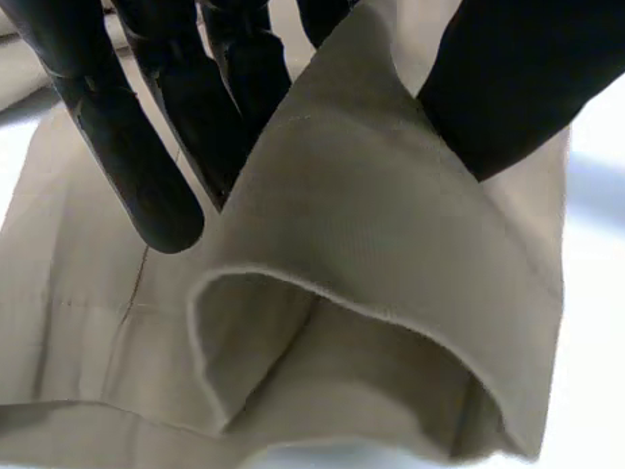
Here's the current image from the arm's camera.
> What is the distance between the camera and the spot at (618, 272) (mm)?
approximately 218 mm
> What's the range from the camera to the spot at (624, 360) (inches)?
approximately 7.9 in
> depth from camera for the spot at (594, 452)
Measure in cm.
approximately 18.8 cm
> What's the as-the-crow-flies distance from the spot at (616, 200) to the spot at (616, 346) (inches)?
approximately 2.6 in
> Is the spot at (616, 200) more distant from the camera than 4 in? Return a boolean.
true
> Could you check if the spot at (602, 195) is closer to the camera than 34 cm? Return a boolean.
true
